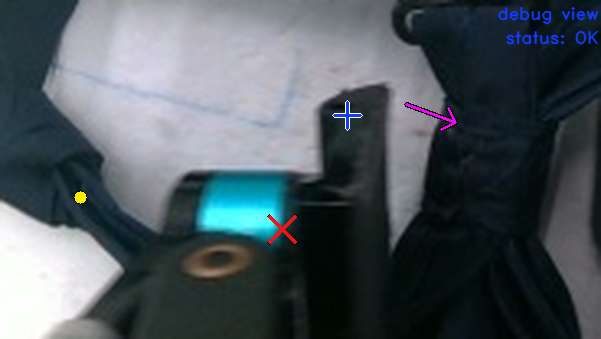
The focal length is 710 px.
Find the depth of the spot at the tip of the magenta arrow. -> 0.09 metres.
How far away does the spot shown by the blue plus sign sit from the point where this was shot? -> 0.09 metres.
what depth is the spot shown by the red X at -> 0.08 metres.
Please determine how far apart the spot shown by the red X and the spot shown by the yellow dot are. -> 0.04 metres.
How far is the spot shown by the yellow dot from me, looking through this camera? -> 0.11 metres.
